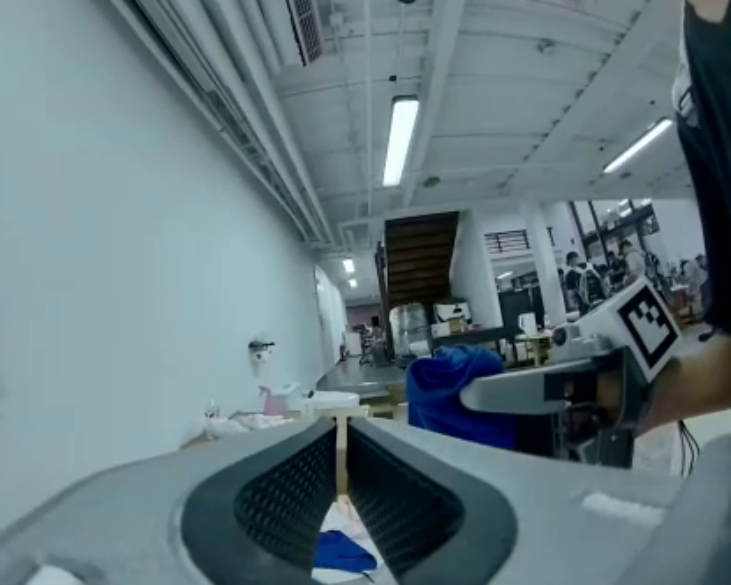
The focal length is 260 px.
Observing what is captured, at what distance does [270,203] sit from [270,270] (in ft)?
2.70

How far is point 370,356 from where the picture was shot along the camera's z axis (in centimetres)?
492.7

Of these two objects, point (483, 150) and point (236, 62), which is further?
point (483, 150)

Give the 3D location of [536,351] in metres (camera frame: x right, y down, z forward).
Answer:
(2.048, 0.705, 2.881)

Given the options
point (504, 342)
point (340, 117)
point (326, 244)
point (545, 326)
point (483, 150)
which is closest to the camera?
point (340, 117)

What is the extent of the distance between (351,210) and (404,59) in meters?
2.24

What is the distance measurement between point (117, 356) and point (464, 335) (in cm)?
317.2

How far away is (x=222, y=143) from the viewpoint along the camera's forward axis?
1732mm

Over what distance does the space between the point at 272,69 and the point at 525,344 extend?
12.521 feet

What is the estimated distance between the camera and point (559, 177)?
3.36 meters

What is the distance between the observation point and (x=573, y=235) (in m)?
4.57

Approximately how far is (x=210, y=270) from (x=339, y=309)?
9.503 ft

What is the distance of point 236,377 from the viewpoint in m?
1.57

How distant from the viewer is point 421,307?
4.63 m

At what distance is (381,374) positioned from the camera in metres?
4.11

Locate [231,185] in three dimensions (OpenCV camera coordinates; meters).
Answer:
(-1.043, -0.843, 1.854)

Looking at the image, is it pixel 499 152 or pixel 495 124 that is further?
pixel 499 152

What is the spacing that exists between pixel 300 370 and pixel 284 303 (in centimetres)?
82.2

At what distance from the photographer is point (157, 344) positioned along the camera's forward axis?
937 millimetres

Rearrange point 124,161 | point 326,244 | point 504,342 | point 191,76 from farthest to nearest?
point 326,244 → point 504,342 → point 191,76 → point 124,161

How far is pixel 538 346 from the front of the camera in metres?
2.86

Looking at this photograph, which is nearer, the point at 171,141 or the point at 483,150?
the point at 171,141

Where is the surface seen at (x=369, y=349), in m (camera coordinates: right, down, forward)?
(0.066, 1.030, 4.713)
